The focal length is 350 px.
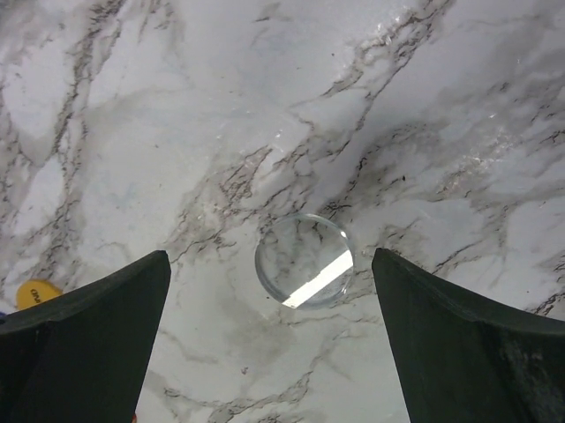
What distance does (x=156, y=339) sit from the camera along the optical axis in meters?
0.251

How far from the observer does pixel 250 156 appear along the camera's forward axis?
0.641 feet

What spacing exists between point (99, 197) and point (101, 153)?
0.030 meters

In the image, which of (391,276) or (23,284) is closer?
(391,276)

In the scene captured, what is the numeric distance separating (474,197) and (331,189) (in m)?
0.072

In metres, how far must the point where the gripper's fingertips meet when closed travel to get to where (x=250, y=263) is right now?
0.068

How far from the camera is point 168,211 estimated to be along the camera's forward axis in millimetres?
218

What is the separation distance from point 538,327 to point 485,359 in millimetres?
12

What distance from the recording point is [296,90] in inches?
7.08

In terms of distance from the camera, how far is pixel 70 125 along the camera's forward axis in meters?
0.217

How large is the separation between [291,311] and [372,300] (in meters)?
0.050

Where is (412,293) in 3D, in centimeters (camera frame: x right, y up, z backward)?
(3.9, -2.5, -10.6)

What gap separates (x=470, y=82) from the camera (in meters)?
0.161

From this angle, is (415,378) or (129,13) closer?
(415,378)

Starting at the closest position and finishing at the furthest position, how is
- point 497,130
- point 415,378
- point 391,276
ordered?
point 415,378, point 391,276, point 497,130

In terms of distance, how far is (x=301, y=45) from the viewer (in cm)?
17.3

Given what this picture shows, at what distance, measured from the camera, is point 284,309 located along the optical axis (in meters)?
0.219

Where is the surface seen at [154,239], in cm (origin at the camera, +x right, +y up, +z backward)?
(-8.6, -1.7, -22.6)

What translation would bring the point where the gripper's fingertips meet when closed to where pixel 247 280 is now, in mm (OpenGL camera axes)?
(-17, -23, -70)

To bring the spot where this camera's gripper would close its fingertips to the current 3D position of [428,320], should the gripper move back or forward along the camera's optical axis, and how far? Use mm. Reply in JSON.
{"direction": "back", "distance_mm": 54}

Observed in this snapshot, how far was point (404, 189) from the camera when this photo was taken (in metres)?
0.181

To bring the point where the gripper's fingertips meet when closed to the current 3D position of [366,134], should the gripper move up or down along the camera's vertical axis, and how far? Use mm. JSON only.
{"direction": "up", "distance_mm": 60}

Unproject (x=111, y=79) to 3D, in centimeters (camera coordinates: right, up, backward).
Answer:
(-10.2, 7.9, -20.1)

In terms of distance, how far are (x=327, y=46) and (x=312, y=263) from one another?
0.117m

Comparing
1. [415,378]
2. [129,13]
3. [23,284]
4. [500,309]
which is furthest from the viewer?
[23,284]

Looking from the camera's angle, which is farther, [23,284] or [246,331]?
[23,284]

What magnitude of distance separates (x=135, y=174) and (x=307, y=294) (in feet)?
0.428
